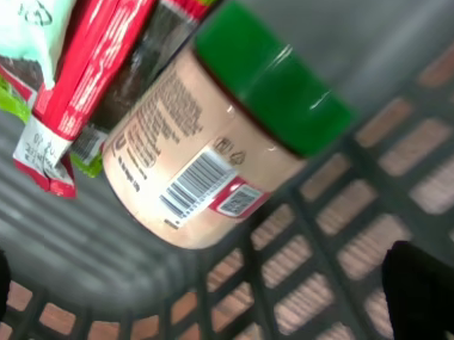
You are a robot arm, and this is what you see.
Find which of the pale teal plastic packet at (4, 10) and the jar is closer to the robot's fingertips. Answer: The jar.
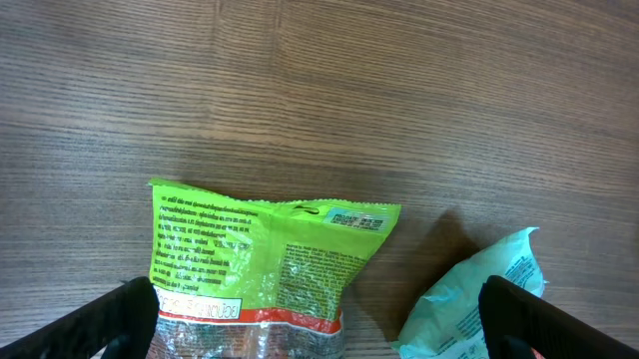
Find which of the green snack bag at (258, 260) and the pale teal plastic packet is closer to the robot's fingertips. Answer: The green snack bag.
